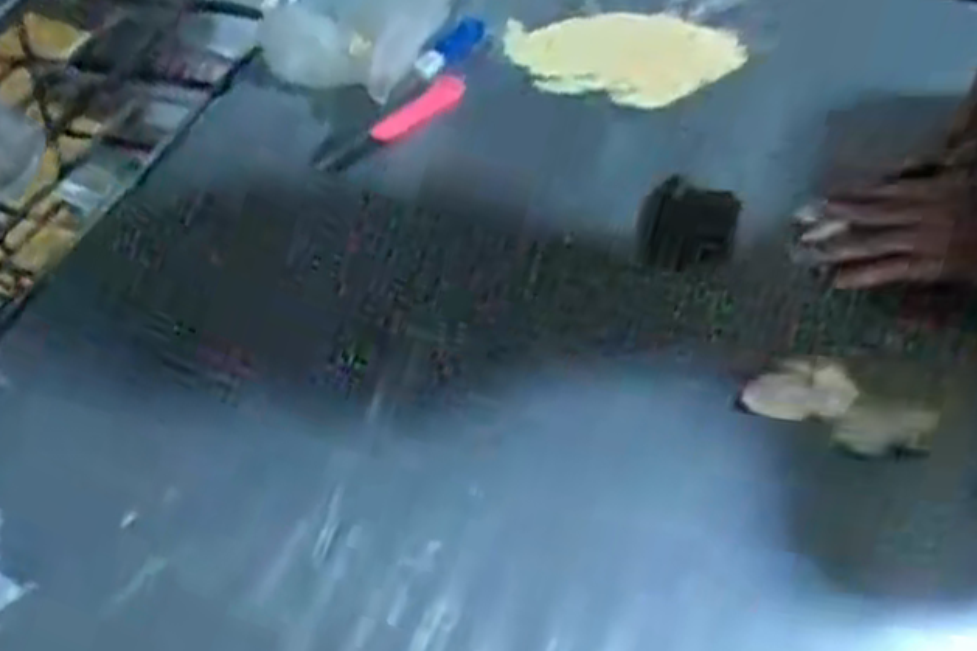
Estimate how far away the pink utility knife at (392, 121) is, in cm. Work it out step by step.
Opposite edges: (326, 173), (465, 80)
Actual size parallel to the image plane ≈ 16.5 cm
Apparent size = √((465 - 326)² + (173 - 80)²) = 167 px
Focal length ≈ 1150 px
Distance = focal length · actual size / apparent size = 1150 · 16.5 / 167 = 113.6 cm
